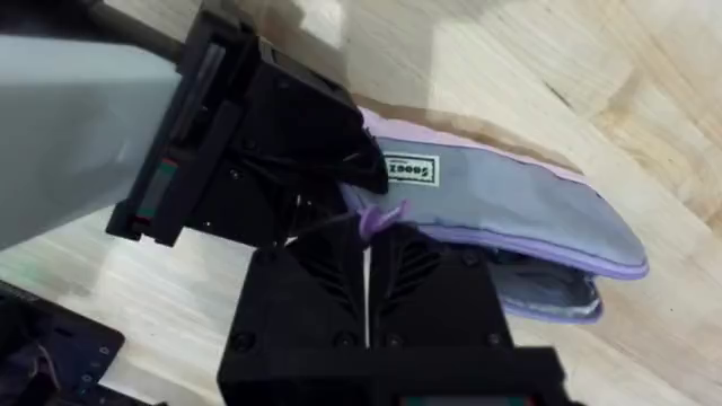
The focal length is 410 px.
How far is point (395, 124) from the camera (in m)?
0.281
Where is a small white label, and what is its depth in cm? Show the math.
Pixel: (412, 168)
Edge pixels: (410, 183), (413, 154)
Size in the image = sqrt((413 - 410)^2 + (183 - 154)^2) = 29 px
Actual size: about 1.9 cm
Distance from the camera = focal length * actual size / size in the image = 410 * 1.9 / 29 = 26.9 cm
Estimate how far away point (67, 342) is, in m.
0.355
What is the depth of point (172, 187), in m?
0.165
